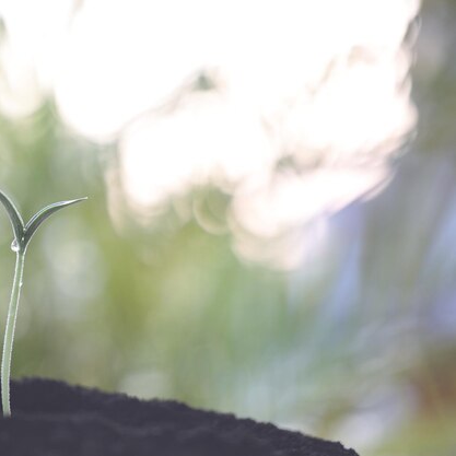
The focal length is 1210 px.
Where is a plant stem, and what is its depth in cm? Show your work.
Pixel: (11, 331)
Opposite edges: (4, 414), (20, 250)
Span in the image = √((20 − 4)² + (414 − 250)²) = 165 px
True span ≈ 4.4 cm
Depth = focal length × true span ÷ span in the image = 1210 × 4.4 ÷ 165 = 32.3 cm
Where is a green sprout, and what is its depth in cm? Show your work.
Pixel: (18, 273)
Opposite edges: (4, 413), (15, 206)
Span in the image = √((15 − 4)² + (413 − 206)²) = 207 px
True span ≈ 5.5 cm
Depth = focal length × true span ÷ span in the image = 1210 × 5.5 ÷ 207 = 32.1 cm
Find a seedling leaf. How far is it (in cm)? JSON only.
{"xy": [8, 208], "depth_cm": 33.0}
